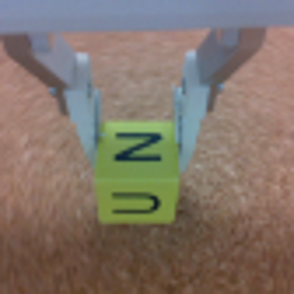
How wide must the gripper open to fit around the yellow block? 0.037 metres
